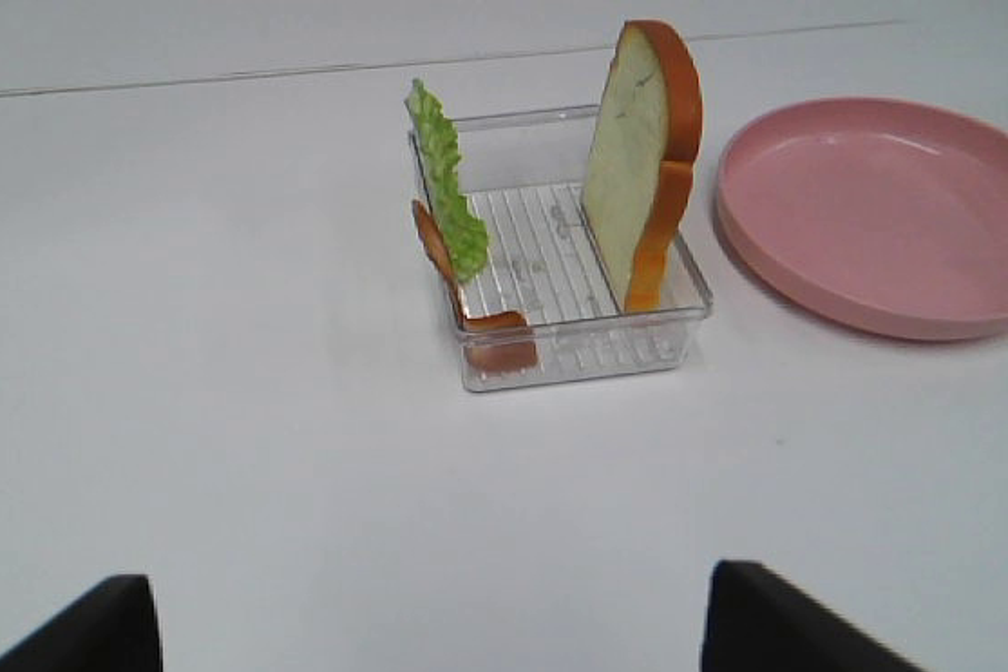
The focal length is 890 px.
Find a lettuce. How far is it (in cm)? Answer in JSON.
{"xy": [467, 236], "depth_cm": 51.3}
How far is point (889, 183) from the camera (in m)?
0.58
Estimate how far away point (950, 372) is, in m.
0.49
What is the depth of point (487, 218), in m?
0.57
